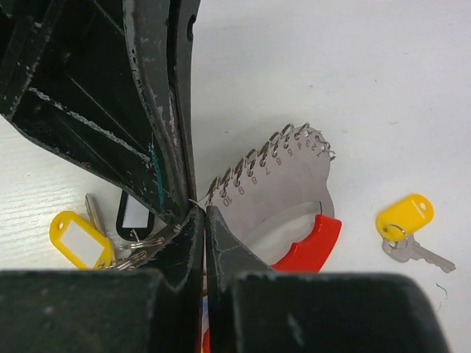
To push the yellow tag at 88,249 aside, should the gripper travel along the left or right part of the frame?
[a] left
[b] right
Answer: [a]
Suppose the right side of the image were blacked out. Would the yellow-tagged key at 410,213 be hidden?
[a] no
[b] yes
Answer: [b]
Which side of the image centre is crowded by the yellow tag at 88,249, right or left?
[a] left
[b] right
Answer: [a]
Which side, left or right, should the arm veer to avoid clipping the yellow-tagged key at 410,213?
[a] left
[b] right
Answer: [a]
